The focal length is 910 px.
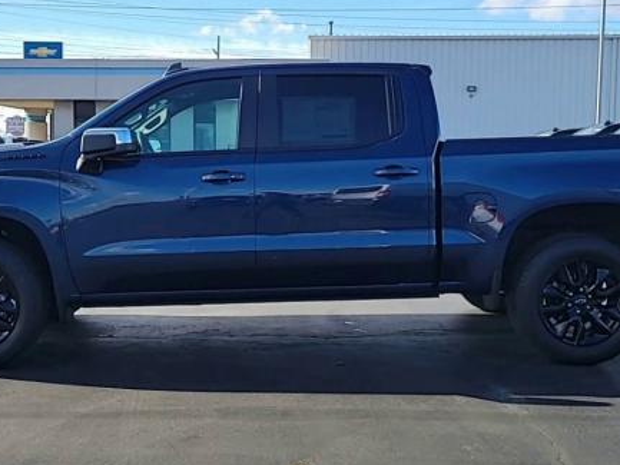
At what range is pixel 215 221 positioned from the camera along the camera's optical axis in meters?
6.08

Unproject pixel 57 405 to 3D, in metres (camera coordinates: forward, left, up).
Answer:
(5.55, 1.54, -1.06)

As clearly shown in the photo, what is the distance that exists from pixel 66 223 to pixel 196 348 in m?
1.65

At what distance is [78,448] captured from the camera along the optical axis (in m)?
4.76

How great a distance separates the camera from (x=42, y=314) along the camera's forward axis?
6.20 metres

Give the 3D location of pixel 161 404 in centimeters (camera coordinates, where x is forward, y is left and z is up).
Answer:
(561, 92, -106)

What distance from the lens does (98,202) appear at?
237 inches

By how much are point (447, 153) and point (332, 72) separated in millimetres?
997

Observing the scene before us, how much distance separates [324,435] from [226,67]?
104 inches

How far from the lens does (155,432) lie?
5.05 metres

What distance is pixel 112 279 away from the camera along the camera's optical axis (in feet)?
20.1

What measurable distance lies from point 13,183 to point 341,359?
2649 millimetres

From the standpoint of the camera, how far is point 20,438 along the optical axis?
16.1 feet

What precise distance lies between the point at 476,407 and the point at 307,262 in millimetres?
1450

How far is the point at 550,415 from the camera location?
5.40 metres

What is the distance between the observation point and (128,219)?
6022 mm

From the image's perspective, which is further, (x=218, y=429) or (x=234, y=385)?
(x=234, y=385)

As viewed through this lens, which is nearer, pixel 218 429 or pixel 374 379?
pixel 218 429

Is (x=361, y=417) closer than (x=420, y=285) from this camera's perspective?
Yes

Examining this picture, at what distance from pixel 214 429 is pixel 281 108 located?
233 cm

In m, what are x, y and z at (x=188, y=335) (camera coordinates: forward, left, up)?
(7.66, 1.02, -0.87)
